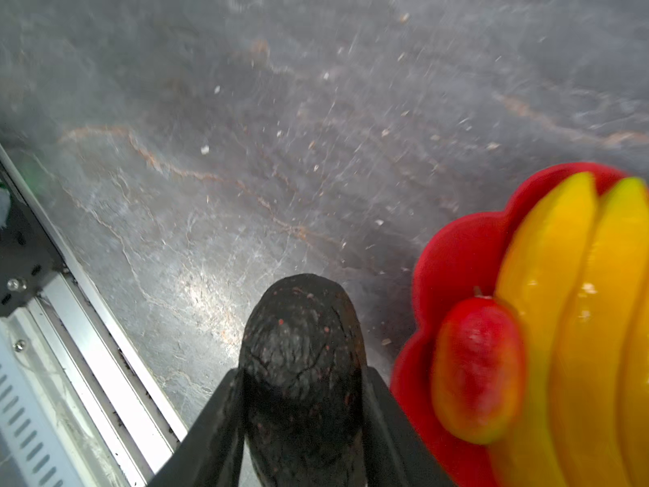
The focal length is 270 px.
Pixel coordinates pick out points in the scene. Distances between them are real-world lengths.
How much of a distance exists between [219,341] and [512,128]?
29.9 cm

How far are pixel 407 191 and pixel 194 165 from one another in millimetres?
195

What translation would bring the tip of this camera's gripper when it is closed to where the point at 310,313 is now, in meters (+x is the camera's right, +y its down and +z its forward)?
(0.003, -0.024, 0.002)

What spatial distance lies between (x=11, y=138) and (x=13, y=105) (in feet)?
0.13

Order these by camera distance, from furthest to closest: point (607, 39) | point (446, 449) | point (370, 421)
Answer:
point (607, 39), point (446, 449), point (370, 421)

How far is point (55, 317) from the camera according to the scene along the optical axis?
233 mm

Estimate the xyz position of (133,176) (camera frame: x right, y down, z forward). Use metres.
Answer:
(-0.186, -0.061, 0.247)

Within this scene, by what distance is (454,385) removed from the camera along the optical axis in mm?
165

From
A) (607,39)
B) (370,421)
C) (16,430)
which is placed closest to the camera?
(370,421)

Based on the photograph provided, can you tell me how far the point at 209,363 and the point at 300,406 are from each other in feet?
0.54

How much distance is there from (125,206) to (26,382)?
0.537 feet

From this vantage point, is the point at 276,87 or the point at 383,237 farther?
the point at 276,87

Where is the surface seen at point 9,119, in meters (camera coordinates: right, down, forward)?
(-0.340, -0.125, 0.262)

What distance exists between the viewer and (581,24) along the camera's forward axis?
0.25m

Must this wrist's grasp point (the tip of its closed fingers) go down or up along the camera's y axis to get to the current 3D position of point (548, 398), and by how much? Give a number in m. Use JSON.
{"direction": "down", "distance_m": 0.041}

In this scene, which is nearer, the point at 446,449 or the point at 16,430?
the point at 446,449

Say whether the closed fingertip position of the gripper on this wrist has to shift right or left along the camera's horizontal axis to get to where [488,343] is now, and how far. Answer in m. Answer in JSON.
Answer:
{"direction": "right", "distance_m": 0.098}

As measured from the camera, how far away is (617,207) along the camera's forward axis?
169 mm

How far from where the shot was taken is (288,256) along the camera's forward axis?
232 mm

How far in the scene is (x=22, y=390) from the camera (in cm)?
21.9

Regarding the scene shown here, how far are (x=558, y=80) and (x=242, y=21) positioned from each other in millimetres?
298

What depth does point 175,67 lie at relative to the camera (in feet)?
0.86

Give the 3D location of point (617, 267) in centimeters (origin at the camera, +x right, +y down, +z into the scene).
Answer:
(16.8, 1.2, 17.2)

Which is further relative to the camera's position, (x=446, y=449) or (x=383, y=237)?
(x=383, y=237)

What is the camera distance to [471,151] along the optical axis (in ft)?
0.79

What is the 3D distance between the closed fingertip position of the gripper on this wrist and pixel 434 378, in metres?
0.12

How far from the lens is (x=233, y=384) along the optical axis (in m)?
0.08
